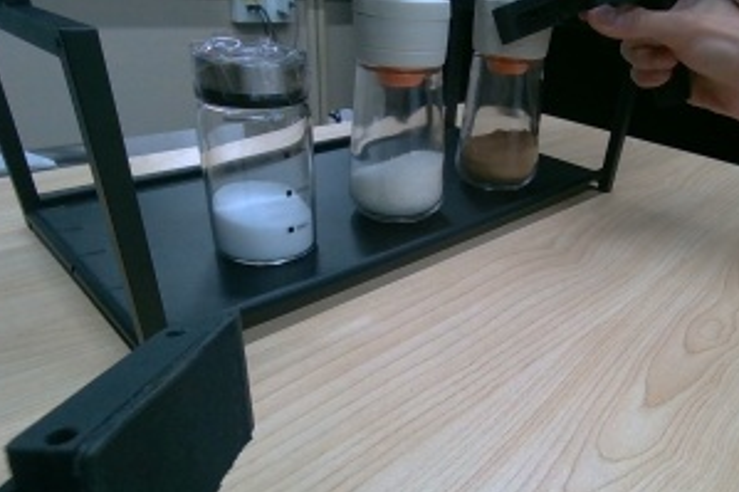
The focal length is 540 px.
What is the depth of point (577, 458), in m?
0.227
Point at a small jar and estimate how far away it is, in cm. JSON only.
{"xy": [255, 124], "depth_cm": 28.2}
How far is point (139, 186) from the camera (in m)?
0.412
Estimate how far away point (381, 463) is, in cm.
21.6
